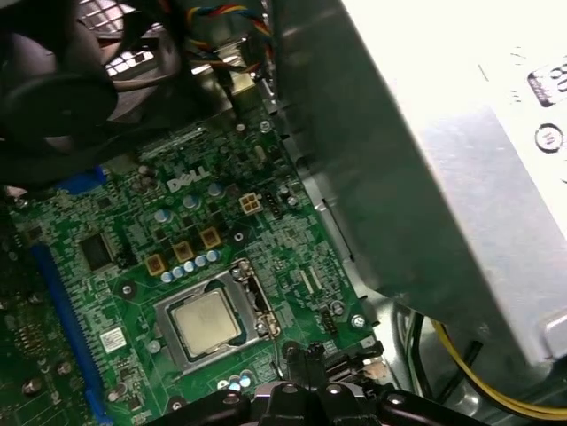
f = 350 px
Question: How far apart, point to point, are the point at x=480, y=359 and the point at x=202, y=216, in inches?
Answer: approx. 7.7 inches

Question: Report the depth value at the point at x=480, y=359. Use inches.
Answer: approx. 8.6 inches

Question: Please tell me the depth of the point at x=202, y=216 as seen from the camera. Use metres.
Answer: approx. 0.216 metres

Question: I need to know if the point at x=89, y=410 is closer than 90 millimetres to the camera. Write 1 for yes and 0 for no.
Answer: 0

